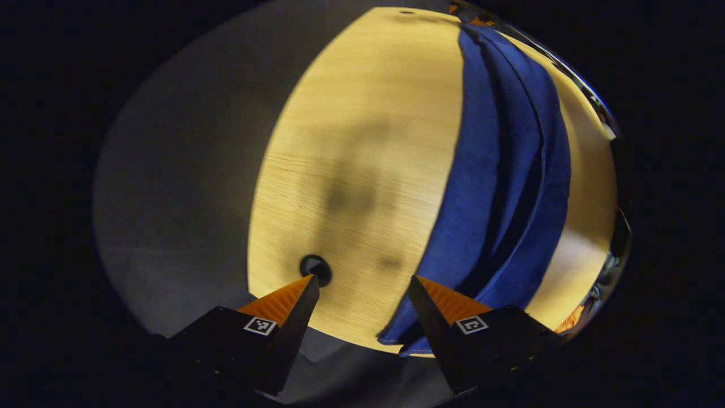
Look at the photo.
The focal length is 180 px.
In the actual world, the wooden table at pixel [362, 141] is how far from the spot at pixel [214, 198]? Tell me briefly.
approx 195 mm

